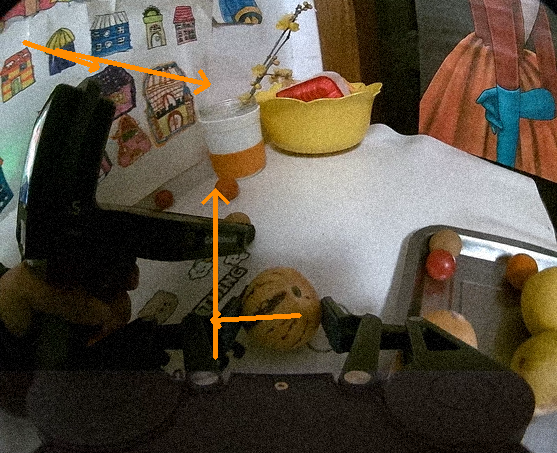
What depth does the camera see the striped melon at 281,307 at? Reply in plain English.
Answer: About 11.7 cm.
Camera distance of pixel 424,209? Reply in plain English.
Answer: It's roughly 25.5 cm from the lens.
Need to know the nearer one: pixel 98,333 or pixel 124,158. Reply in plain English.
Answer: Pixel 98,333 sits closer.
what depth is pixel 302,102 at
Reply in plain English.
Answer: Pixel 302,102 sits about 29.2 cm away.
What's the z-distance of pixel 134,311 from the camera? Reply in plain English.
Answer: Looks like 19.7 cm.
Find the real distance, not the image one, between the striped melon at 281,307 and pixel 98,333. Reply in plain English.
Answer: Just about 10.1 cm.
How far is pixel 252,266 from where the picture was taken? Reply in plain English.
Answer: 22.5 cm or so.
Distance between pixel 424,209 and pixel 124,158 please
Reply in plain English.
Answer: Around 34.0 cm, point to point.
